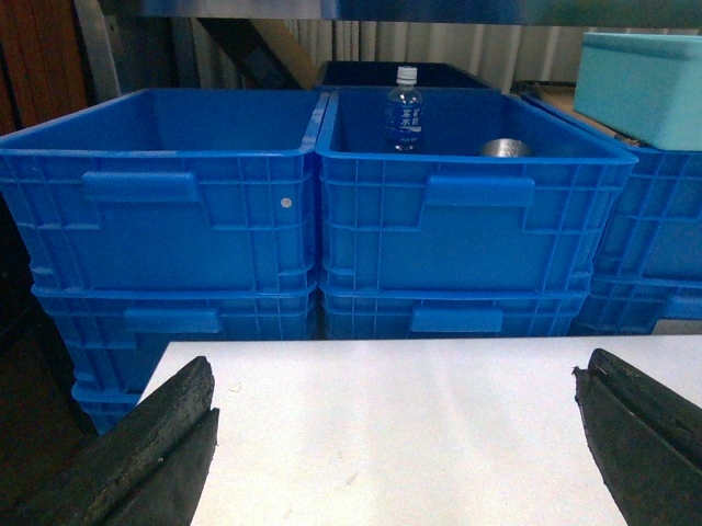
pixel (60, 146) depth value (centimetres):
50
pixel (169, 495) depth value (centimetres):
8
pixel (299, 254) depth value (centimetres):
47
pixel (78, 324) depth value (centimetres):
50
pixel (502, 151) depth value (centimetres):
63
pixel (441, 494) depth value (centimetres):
34
